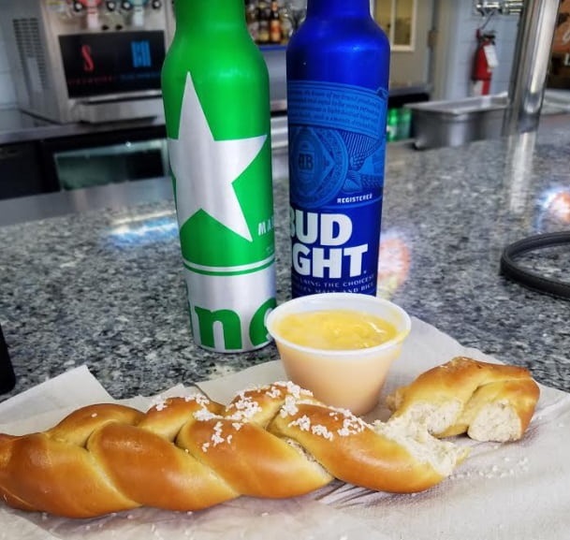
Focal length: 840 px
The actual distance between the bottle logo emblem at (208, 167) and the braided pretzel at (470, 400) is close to 192 mm.
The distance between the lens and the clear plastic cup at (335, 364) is 440 mm.
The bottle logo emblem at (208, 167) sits 469 mm from the camera.
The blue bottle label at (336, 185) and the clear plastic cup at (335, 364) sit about 108 mm from each other.
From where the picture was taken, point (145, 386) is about 496 mm away.
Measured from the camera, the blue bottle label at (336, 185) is 485 mm away.
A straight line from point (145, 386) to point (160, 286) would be 144 mm long.
